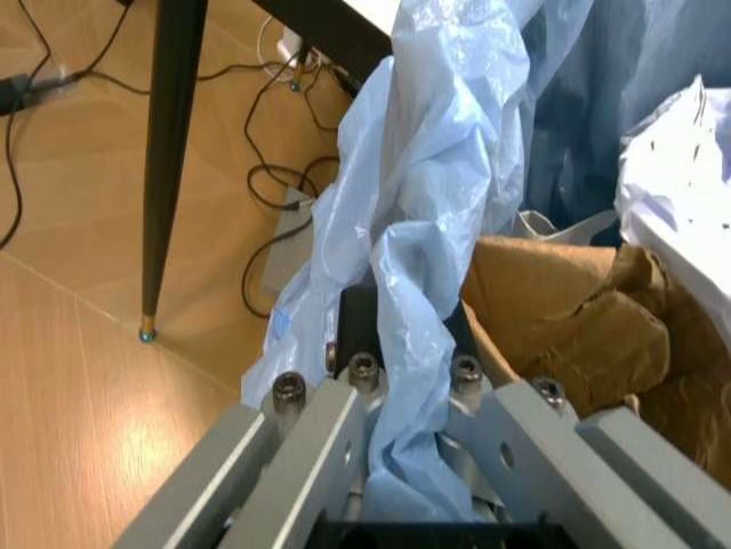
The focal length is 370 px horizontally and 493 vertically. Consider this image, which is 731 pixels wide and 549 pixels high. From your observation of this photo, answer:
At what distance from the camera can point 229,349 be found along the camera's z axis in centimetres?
85.9

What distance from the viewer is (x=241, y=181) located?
3.374ft

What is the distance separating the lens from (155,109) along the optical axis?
16.90 inches

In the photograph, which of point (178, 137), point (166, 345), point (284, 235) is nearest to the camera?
point (178, 137)

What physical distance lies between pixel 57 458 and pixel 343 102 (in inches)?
41.63

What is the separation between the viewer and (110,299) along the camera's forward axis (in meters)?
0.805

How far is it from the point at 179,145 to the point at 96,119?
0.680 meters

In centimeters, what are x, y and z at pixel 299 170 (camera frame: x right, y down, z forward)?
(-19.6, -24.2, 111.7)

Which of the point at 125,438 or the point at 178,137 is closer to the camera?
the point at 178,137

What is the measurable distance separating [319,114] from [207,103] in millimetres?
345

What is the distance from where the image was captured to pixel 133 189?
91.0cm

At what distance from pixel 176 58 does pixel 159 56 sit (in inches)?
0.73

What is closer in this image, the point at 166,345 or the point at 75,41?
the point at 166,345

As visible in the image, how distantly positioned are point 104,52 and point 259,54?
0.438m

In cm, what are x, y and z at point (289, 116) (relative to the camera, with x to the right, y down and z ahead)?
(-24.0, -38.7, 117.8)

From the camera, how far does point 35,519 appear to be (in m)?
0.642

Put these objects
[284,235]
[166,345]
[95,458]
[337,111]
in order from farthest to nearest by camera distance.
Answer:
[337,111] > [284,235] > [166,345] > [95,458]

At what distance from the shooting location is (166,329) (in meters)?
0.825

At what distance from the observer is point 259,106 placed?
1147 millimetres

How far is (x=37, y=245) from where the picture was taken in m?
0.790

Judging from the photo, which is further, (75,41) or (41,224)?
(75,41)

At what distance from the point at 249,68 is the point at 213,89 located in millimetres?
145

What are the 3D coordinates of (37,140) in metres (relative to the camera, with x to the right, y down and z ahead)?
(-0.778, -0.245, 0.868)
